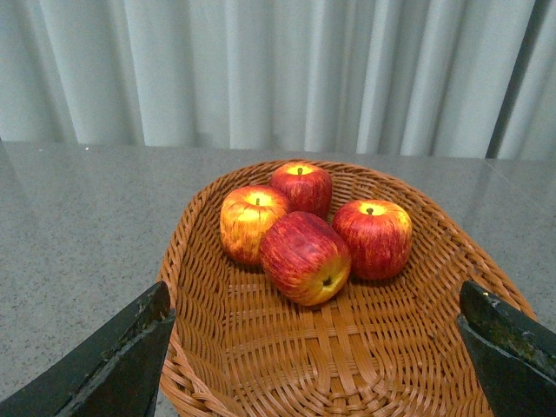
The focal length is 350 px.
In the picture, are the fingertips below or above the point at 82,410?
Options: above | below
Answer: above
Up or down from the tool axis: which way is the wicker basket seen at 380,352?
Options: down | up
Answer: down
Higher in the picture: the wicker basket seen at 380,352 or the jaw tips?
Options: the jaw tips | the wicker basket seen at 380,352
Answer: the jaw tips
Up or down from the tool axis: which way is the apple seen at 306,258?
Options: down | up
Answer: down
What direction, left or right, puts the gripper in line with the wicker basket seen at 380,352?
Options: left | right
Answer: right
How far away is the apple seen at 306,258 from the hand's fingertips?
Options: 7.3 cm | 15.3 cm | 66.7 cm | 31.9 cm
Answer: 15.3 cm
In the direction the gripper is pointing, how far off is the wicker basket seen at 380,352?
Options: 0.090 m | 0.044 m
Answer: 0.090 m
